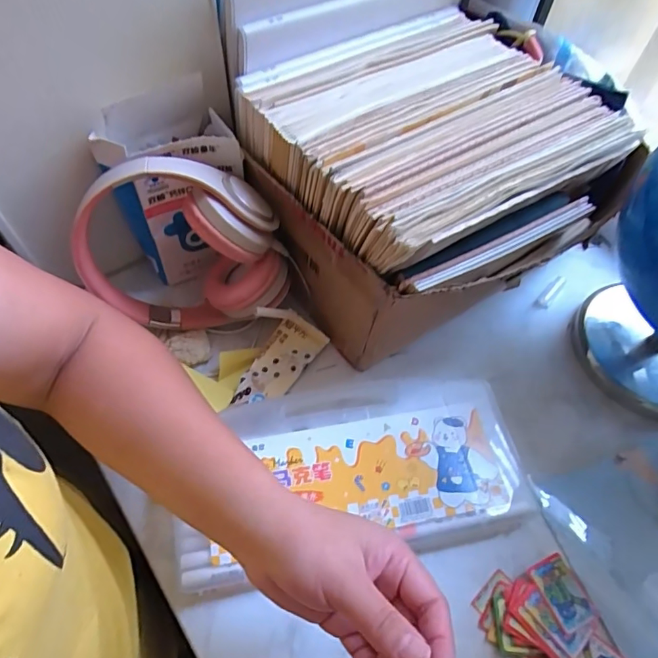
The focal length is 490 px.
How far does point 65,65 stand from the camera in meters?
0.477

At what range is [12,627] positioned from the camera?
8.20 inches

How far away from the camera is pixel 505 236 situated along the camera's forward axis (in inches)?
15.81

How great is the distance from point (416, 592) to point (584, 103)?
420mm

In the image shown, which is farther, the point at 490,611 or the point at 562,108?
the point at 562,108

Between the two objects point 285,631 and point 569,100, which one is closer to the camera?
point 285,631

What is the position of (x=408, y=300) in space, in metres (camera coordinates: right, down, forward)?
(0.060, -0.022, 0.369)

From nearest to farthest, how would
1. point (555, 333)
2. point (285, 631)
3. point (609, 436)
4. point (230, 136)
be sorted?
point (285, 631) < point (230, 136) < point (609, 436) < point (555, 333)

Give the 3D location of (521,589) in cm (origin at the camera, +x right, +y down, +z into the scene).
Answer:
(14.9, 20.1, 37.6)

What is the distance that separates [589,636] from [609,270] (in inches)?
15.49

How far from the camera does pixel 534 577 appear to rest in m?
0.380

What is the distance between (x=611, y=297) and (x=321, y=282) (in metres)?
0.416

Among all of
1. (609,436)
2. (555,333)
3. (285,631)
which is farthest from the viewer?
(555,333)

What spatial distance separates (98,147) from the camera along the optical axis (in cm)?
40.8

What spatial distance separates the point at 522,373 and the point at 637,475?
131mm

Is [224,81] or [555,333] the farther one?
[555,333]

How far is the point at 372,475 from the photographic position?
40.1 cm

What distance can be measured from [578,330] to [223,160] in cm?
40.2

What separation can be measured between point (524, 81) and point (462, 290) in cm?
21.8

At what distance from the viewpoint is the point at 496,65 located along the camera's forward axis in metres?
0.452

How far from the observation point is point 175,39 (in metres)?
0.430

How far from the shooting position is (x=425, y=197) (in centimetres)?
35.3

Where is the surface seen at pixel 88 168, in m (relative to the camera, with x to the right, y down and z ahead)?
(-0.210, -0.140, 0.426)
